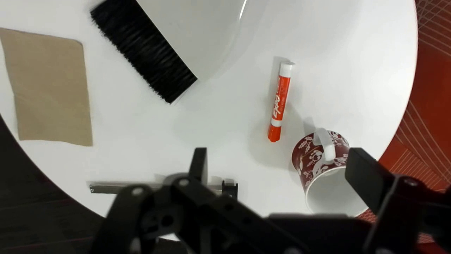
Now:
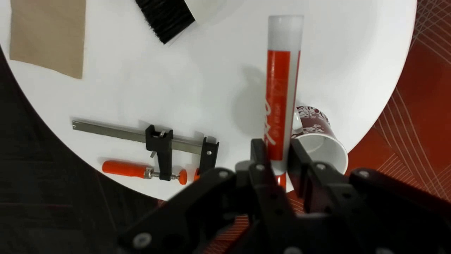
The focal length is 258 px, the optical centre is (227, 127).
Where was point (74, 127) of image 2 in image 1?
[92, 191]
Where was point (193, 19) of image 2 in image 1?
[195, 78]
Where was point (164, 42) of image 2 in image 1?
[170, 102]
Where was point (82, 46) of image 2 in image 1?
[89, 116]
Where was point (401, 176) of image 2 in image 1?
[417, 169]
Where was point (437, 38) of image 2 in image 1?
[435, 34]
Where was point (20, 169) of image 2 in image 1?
[37, 211]
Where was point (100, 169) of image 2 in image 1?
hidden
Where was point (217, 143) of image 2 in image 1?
[235, 184]
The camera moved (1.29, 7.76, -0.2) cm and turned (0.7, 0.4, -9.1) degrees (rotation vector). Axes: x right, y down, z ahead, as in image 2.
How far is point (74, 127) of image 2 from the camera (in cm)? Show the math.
Match in image 1: (92, 191)
Lens distortion: small
With the camera's turn undone = (92, 191) rotated by (-0.7, -0.4, 9.1) degrees = (81, 172)
Shift in y = 172 - 127 = 45 px
Pixels from centre = 172 - 127 = 45 px
Depth = (focal length * move down - pixels from centre * move ahead) / shift = (258 * 7.76 - 45 * (-0.2)) / 45 = (2002.08 - (-9)) / 45 = 2011.08 / 45 = 44.7 cm
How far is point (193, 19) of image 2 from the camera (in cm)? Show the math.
Match in image 1: (195, 78)
Lens distortion: small
With the camera's turn undone = (195, 78) rotated by (-0.7, -0.4, 9.1) degrees = (201, 77)
Shift in y = 77 - 19 = 58 px
Pixels from centre = 77 - 127 = -50 px
Depth = (focal length * move down - pixels from centre * move ahead) / shift = (258 * 7.76 - (-50) * (-0.2)) / 58 = (2002.08 - 10) / 58 = 1992.08 / 58 = 34.3 cm
